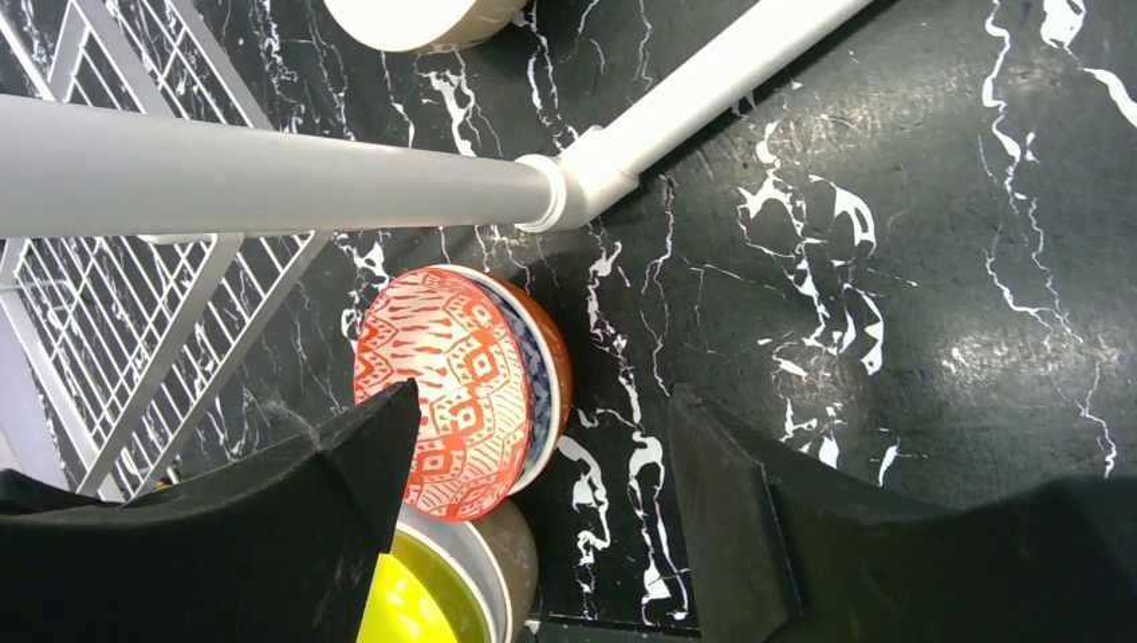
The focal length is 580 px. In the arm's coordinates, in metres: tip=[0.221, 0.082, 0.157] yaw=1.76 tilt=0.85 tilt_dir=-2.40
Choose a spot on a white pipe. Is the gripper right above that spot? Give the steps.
White pipe: at (111, 173)
Spot straight below the gripper: (709, 316)
Offset right in the image ≈ -0.054 m
Offset up in the image ≈ 0.054 m
Image right, in the arm's axes = (cos(yaw), sin(yaw)) = (cos(1.76), sin(1.76)) = (-0.188, 0.982)
Image up, in the arm's axes = (-sin(yaw), cos(yaw)) = (-0.982, -0.188)
Move = offset right × image right + offset up × image up = -0.054 × (-0.188, 0.982) + 0.054 × (-0.982, -0.188) = (-0.043, -0.063) m
New position = tip + move = (0.221, 0.082) + (-0.043, -0.063) = (0.178, 0.019) m
Length of the move = √((-0.043)² + (-0.063)²) = 0.076 m
Lined up (within 0.02 m)? 0.076 ≥ 0.02, so no
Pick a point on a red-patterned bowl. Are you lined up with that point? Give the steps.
Red-patterned bowl: at (436, 338)
Spot straight below the gripper: (709, 316)
Offset right in the image ≈ -0.139 m
Offset up in the image ≈ -0.017 m
Image right, in the arm's axes = (cos(yaw), sin(yaw)) = (cos(1.76), sin(1.76)) = (-0.188, 0.982)
Image up, in the arm's axes = (-sin(yaw), cos(yaw)) = (-0.982, -0.188)
Move = offset right × image right + offset up × image up = -0.139 × (-0.188, 0.982) + (-0.017) × (-0.982, -0.188) = (0.043, -0.133) m
New position = tip + move = (0.221, 0.082) + (0.043, -0.133) = (0.264, -0.051) m
Length of the move = √(0.043² + (-0.133)²) = 0.140 m
Lined up (within 0.02 m)? 0.140 ≥ 0.02, so no
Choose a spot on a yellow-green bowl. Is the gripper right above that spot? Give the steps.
Yellow-green bowl: at (424, 608)
Spot straight below the gripper: (709, 316)
Offset right in the image ≈ -0.102 m
Offset up in the image ≈ -0.133 m
Image right, in the arm's axes = (cos(yaw), sin(yaw)) = (cos(1.76), sin(1.76)) = (-0.188, 0.982)
Image up, in the arm's axes = (-sin(yaw), cos(yaw)) = (-0.982, -0.188)
Move = offset right × image right + offset up × image up = -0.102 × (-0.188, 0.982) + (-0.133) × (-0.982, -0.188) = (0.150, -0.075) m
New position = tip + move = (0.221, 0.082) + (0.150, -0.075) = (0.371, 0.007) m
Length of the move = √(0.150² + (-0.075)²) = 0.168 m
Lined up (within 0.02 m)? 0.168 ≥ 0.02, so no
